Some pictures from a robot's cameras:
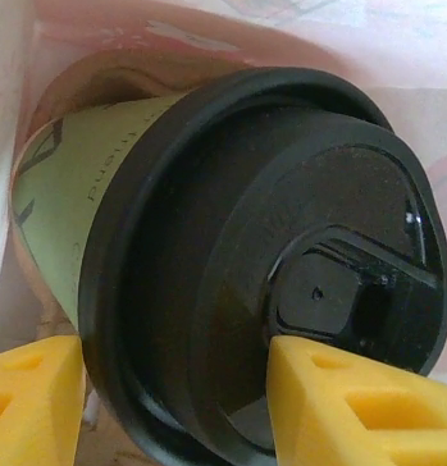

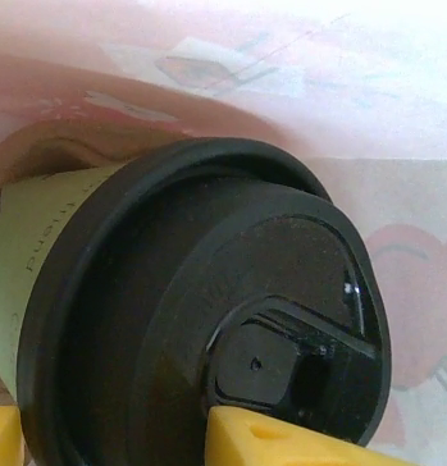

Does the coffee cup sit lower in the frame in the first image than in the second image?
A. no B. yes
A
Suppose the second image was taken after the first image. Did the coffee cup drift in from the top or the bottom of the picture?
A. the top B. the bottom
A
